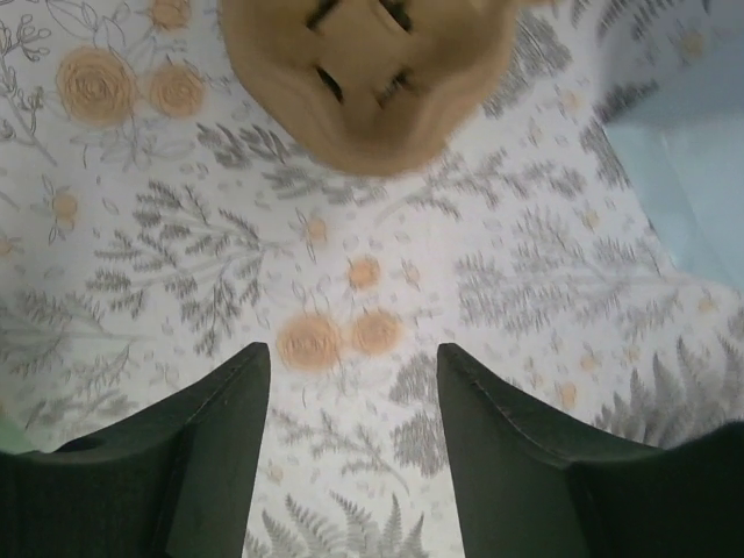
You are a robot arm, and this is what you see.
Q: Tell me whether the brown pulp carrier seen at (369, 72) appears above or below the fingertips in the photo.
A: Above.
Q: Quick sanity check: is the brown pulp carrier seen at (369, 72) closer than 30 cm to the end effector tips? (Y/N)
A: Y.
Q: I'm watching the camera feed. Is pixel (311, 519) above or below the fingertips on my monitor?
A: Below.
